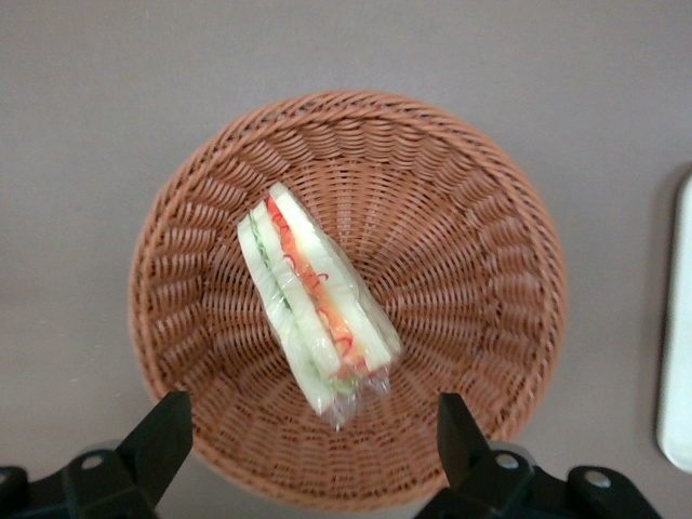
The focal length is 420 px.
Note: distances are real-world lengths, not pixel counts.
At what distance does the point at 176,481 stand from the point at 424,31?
16.12 inches

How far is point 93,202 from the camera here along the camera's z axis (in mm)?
314

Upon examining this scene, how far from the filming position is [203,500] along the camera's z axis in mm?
358

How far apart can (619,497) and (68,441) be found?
1.305ft

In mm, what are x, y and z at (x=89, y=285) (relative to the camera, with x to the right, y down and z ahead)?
(-202, 16, 324)

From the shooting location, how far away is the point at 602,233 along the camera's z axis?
331 mm

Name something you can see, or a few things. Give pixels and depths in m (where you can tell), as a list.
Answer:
- cream tray [679, 347]
- round reddish-brown wicker basket [475, 216]: 0.306 m
- sandwich [313, 302]: 0.228 m

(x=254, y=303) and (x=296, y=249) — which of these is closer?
(x=296, y=249)

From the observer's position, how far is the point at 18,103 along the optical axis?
301 mm

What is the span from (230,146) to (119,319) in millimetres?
176

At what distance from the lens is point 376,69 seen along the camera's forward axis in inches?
12.01

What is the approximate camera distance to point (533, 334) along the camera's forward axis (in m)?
0.291

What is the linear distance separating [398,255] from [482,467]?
218 mm

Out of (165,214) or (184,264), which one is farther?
(184,264)

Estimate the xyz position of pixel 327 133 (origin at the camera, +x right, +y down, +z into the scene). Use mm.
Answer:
(-14, -85, 272)

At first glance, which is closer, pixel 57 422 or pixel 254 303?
pixel 254 303

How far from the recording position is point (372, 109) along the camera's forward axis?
251 millimetres

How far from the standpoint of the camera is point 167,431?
0.129 m
